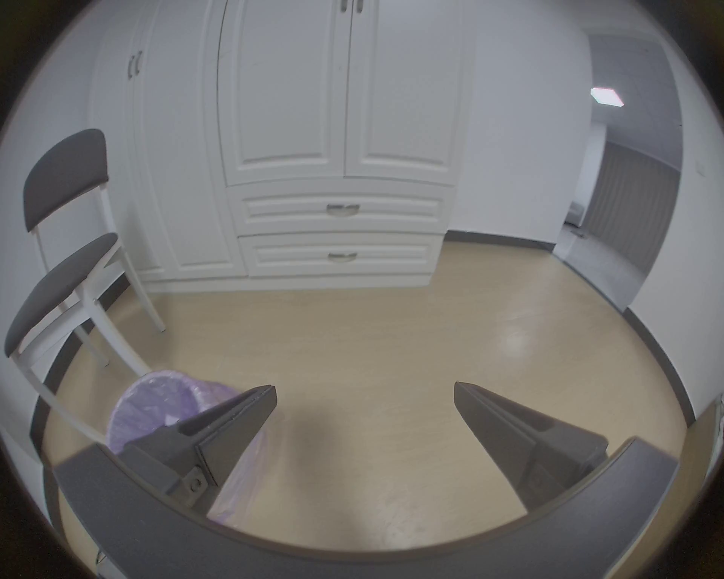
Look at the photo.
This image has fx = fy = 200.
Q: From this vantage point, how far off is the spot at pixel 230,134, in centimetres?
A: 42.9 centimetres.
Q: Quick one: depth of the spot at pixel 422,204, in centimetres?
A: 63.8 centimetres.
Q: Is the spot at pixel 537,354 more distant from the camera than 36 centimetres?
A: Yes.
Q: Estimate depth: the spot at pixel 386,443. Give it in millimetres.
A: 382 millimetres.
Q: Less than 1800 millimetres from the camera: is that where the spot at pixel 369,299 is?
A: Yes.
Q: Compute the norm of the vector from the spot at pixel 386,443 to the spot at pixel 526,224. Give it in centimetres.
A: 186.5 centimetres.
